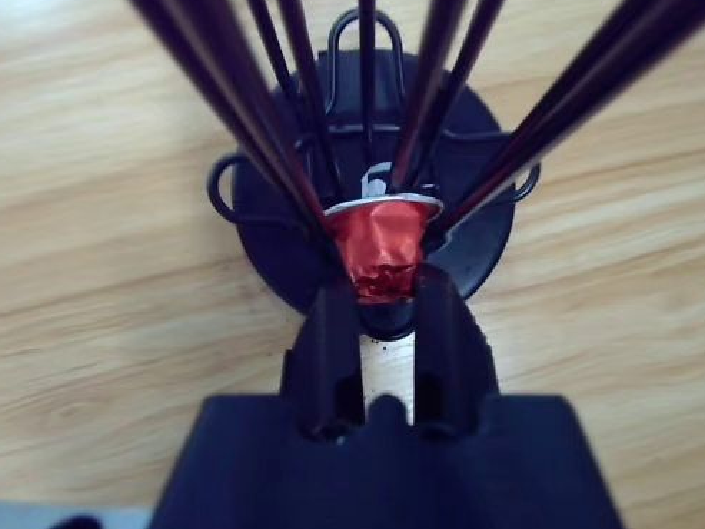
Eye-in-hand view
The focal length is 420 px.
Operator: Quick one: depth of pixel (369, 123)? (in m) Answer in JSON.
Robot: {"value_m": 0.165}
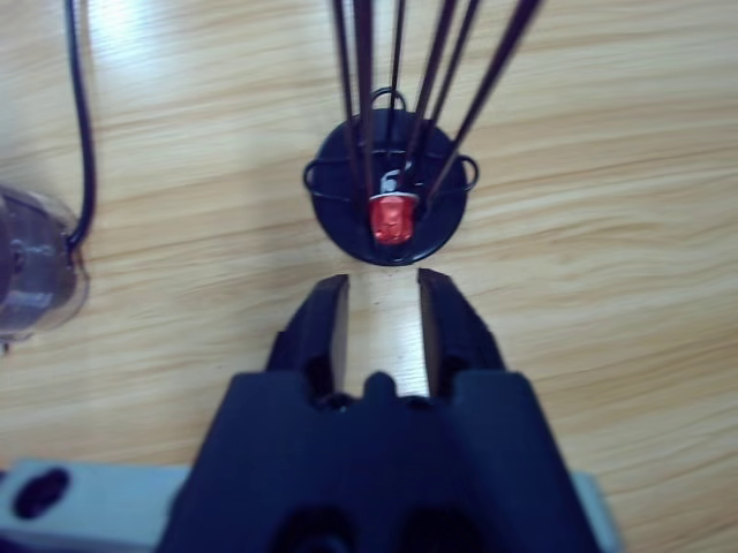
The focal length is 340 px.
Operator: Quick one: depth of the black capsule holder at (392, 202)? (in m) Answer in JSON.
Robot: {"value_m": 0.206}
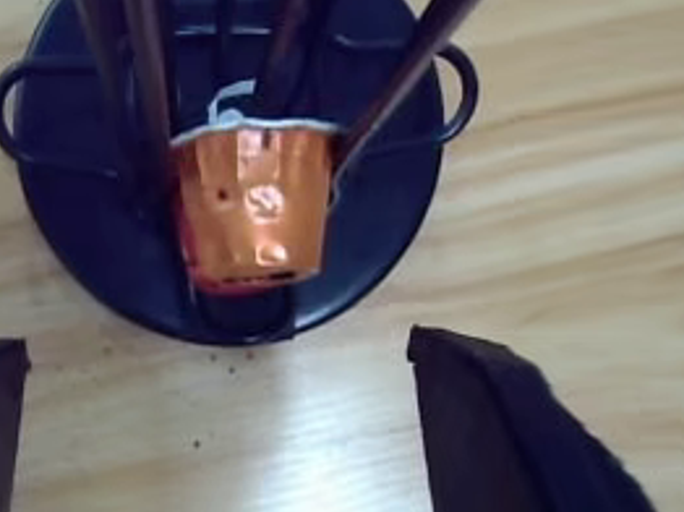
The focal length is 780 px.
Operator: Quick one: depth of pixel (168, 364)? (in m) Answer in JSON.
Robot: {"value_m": 0.202}
